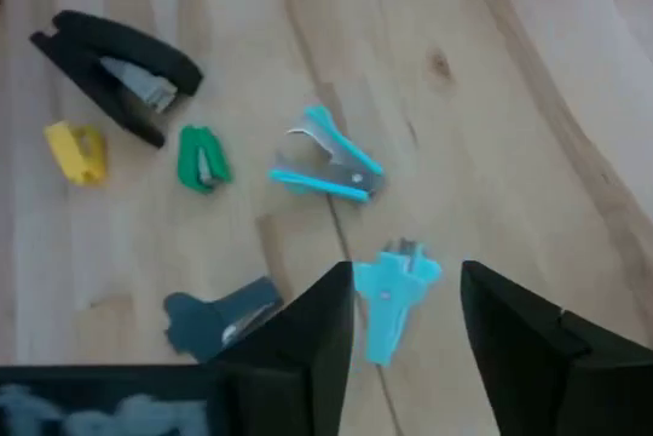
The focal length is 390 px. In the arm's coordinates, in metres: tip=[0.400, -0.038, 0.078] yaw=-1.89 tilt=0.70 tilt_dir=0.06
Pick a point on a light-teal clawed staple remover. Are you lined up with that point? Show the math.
Light-teal clawed staple remover: pixel (394, 291)
Spot straight below the gripper: (454, 305)
Error right in the picture ≈ -0.020 m
Error up in the picture ≈ 0.004 m
Picture right, in the arm's axes = (cos(yaw), sin(yaw)) = (cos(-1.89), sin(-1.89)) = (-0.314, -0.949)
Picture up, in the arm's axes = (-sin(yaw), cos(yaw)) = (0.949, -0.314)
Move = error right × picture right + error up × picture up = -0.020 × (-0.314, -0.949) + 0.004 × (0.949, -0.314) = (0.010, 0.018) m
Target = tip + move = (0.400, -0.038) + (0.010, 0.018) = (0.410, -0.020) m
Distance to move = √(0.010² + 0.018²) = 0.021 m
Lined up (within 0.02 m)? 0.021 ≥ 0.02, so no
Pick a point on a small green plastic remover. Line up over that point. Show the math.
Small green plastic remover: pixel (200, 159)
Spot straight below the gripper: (454, 305)
Error right in the picture ≈ -0.139 m
Error up in the picture ≈ 0.084 m
Picture right, in the arm's axes = (cos(yaw), sin(yaw)) = (cos(-1.89), sin(-1.89)) = (-0.314, -0.949)
Picture up, in the arm's axes = (-sin(yaw), cos(yaw)) = (0.949, -0.314)
Move = error right × picture right + error up × picture up = -0.139 × (-0.314, -0.949) + 0.084 × (0.949, -0.314) = (0.123, 0.106) m
Target = tip + move = (0.400, -0.038) + (0.123, 0.106) = (0.523, 0.068) m
Distance to move = √(0.123² + 0.106²) = 0.162 m
Lined up to begin with (within 0.02 m)? 0.162 ≥ 0.02, so no
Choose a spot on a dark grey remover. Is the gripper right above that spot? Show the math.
Dark grey remover: pixel (218, 319)
Spot straight below the gripper: (454, 305)
Error right in the picture ≈ -0.101 m
Error up in the picture ≈ -0.007 m
Picture right, in the arm's axes = (cos(yaw), sin(yaw)) = (cos(-1.89), sin(-1.89)) = (-0.314, -0.949)
Picture up, in the arm's axes = (-sin(yaw), cos(yaw)) = (0.949, -0.314)
Move = error right × picture right + error up × picture up = -0.101 × (-0.314, -0.949) + (-0.007) × (0.949, -0.314) = (0.025, 0.098) m
Target = tip + move = (0.400, -0.038) + (0.025, 0.098) = (0.425, 0.060) m
Distance to move = √(0.025² + 0.098²) = 0.101 m
Lined up (within 0.02 m)? 0.101 ≥ 0.02, so no
